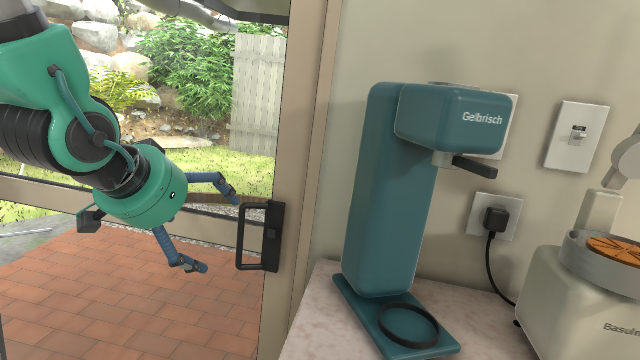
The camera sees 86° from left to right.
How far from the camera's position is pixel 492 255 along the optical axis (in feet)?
2.162

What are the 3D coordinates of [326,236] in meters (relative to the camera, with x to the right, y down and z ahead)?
(0.013, 0.116, 0.710)

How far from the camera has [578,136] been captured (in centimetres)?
56.0

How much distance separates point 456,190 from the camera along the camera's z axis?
64.1cm

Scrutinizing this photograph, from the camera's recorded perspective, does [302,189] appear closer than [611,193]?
No

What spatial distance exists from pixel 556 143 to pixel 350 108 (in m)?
0.353

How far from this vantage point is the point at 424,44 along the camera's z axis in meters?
0.590

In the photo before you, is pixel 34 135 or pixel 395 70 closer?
pixel 34 135

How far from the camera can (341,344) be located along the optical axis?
0.483 meters

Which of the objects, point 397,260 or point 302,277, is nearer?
point 397,260

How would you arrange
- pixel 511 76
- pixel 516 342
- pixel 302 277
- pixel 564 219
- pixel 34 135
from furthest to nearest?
1. pixel 302 277
2. pixel 564 219
3. pixel 511 76
4. pixel 516 342
5. pixel 34 135

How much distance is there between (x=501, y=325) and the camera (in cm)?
57.1

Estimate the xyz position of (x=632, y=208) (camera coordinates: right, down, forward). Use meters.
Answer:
(0.537, 0.049, 0.596)

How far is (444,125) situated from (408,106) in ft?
0.231

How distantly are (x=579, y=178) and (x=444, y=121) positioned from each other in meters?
0.383

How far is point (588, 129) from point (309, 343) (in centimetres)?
55.8

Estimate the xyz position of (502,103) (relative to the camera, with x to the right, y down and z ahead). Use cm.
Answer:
(20.9, -8.8, 39.7)

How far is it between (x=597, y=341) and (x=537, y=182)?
267mm

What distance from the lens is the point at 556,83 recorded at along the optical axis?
22.41 inches

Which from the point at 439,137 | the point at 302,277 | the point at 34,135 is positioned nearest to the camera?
the point at 34,135

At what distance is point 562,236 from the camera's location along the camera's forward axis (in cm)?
62.8

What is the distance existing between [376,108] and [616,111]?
0.405 meters

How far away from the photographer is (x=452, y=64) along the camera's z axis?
59.0 cm
